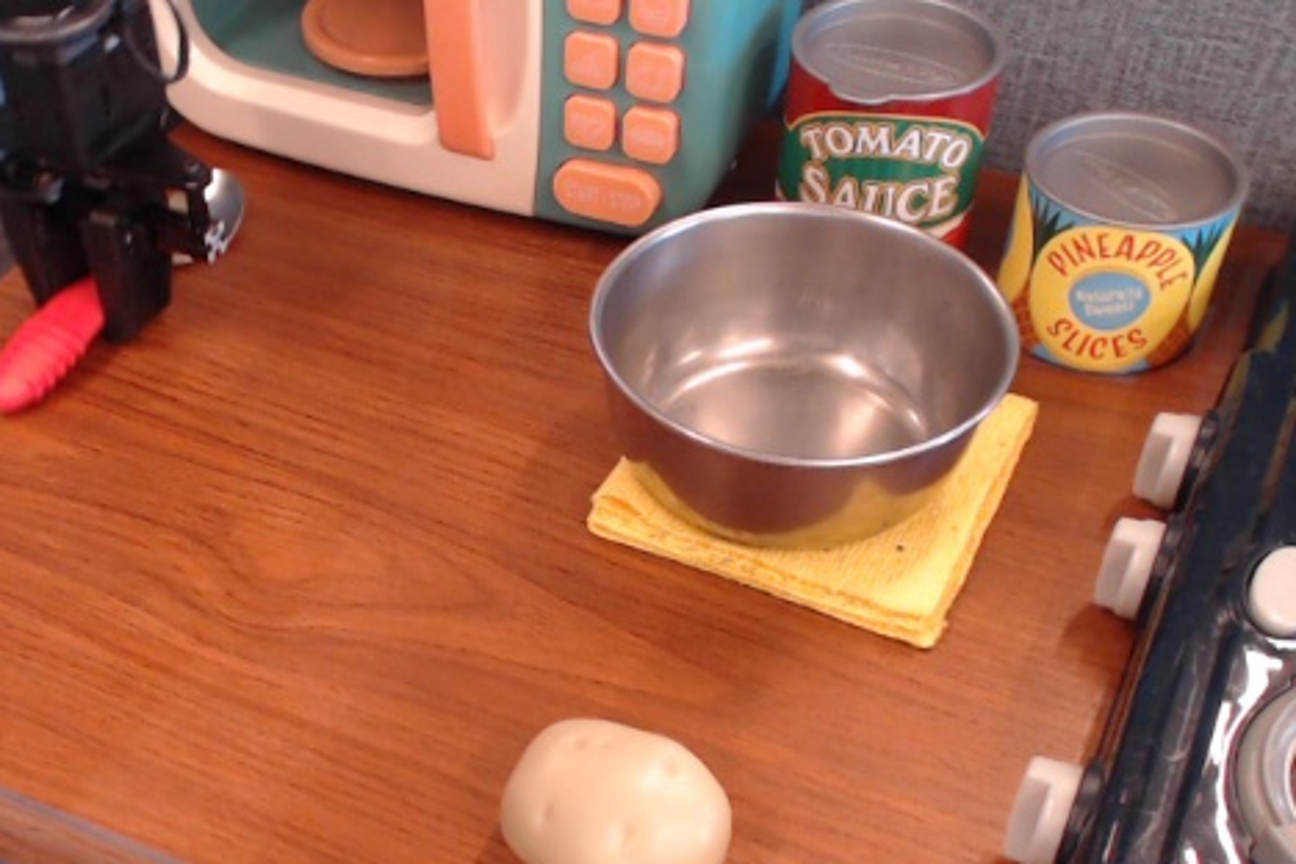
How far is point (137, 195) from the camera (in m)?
0.523
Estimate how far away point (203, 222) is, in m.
0.521
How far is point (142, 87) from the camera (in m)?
0.527
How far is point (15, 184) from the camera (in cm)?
53.6
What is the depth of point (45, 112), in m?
0.507
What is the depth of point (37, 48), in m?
0.484
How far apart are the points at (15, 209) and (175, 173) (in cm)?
6.2
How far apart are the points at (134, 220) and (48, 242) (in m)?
0.043
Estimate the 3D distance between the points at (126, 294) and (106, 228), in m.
0.024
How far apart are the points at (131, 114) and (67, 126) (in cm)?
2.6
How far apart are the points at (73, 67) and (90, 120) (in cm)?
1.8
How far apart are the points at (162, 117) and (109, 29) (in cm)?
3.8
